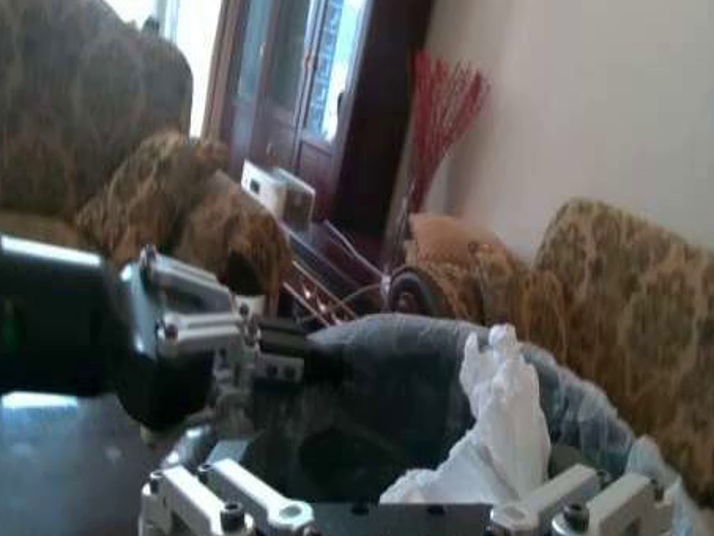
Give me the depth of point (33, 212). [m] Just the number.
1.631
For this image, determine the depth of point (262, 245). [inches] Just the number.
59.5
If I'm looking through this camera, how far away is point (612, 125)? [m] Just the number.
2.069
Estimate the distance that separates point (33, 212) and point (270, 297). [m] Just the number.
0.789
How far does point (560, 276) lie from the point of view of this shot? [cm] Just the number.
184.1
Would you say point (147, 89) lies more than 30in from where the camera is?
Yes
